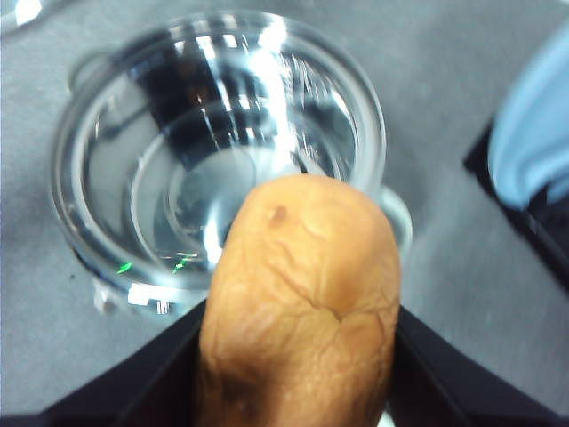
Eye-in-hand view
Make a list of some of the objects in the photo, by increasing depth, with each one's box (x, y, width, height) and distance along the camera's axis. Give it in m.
1. light blue object: [488, 21, 81, 189]; 0.356 m
2. black object: [464, 121, 105, 165]; 0.369 m

